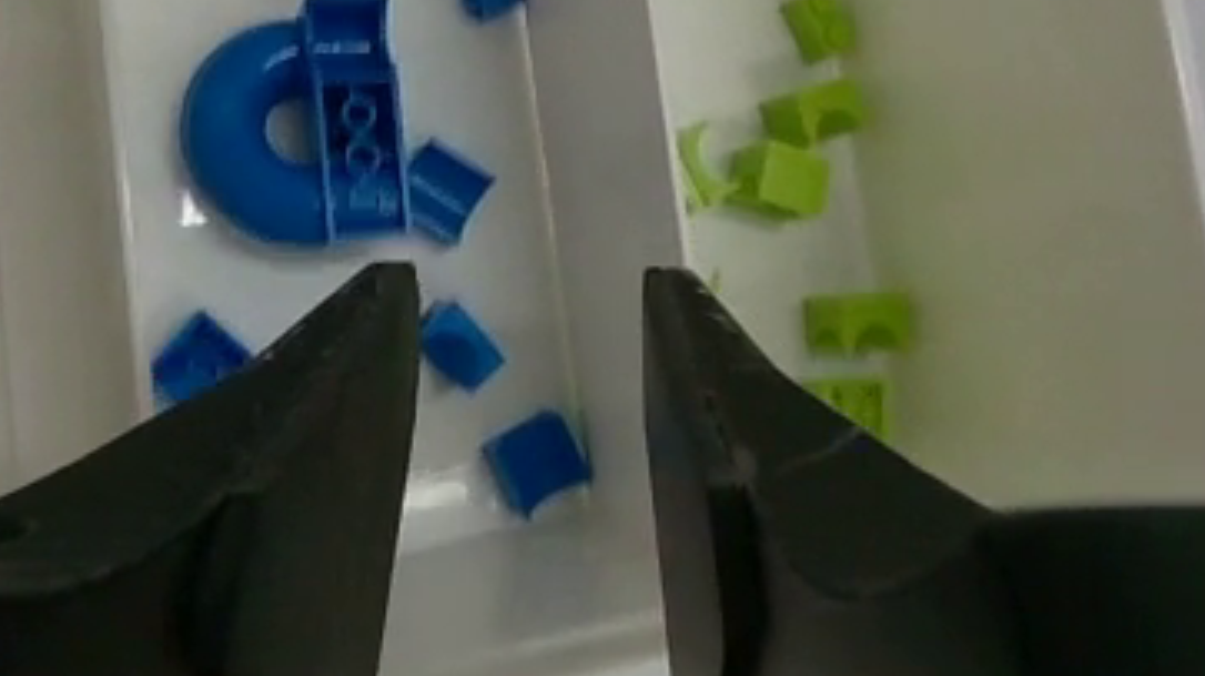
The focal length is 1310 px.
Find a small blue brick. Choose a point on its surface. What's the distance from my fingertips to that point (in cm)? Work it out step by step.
Where the fingertips would meet: at (546, 294), depth ≈ 14.9 cm
Small blue brick: at (534, 457), depth ≈ 25.9 cm
Forward = object depth − fingertip depth = 25.9 − 14.9 = 11.0 cm
Right of the fingertips ≈ -0.7 cm
Down from the fingertips ≈ 4.4 cm
Straight-line distance = √(forward² + right² + down²) = √(11.0² + (-0.7)² + 4.4²) = 11.9 cm
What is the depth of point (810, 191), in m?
0.280
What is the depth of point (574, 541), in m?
0.269
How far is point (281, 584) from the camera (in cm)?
8.6
